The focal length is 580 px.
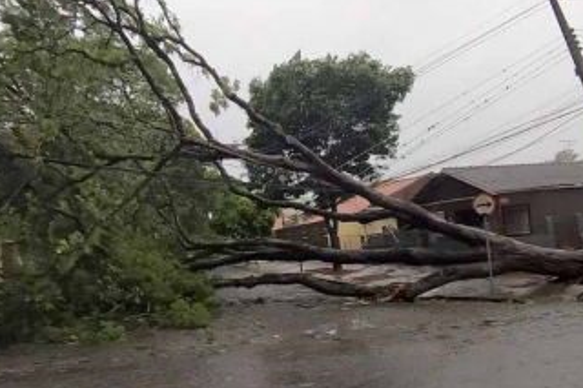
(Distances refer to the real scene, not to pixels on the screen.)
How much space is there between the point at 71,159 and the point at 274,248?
5.86 meters

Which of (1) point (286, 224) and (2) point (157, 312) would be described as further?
(1) point (286, 224)

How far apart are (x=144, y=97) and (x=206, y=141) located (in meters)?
3.18

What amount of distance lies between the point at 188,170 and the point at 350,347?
834cm

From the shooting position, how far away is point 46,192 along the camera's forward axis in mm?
11081

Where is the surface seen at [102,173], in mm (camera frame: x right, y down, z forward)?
(-3973, -412, 12319)

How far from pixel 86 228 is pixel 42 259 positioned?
37.9 inches

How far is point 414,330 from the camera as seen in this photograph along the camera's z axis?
9.09 metres

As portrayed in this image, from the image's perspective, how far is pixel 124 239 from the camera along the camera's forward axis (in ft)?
39.0

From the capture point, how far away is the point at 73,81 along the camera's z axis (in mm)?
11428

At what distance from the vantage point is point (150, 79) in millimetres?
11720

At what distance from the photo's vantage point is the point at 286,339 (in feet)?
29.9

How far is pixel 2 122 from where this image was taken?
1086 cm

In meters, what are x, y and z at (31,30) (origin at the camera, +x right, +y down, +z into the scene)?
(-4.77, -3.00, 10.84)

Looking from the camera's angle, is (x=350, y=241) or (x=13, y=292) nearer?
(x=13, y=292)

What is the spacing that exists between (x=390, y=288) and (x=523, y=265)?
10.3 ft

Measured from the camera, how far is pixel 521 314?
33.2 ft

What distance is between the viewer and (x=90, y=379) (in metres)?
6.88

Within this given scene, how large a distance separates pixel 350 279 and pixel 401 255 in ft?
17.5

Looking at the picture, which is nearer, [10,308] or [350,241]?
[10,308]

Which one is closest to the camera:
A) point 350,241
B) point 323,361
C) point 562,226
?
point 323,361

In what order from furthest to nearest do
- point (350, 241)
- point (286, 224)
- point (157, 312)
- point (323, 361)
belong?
1. point (286, 224)
2. point (350, 241)
3. point (157, 312)
4. point (323, 361)

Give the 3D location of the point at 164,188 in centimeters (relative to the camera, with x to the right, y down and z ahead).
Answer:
(-312, -12, 1436)
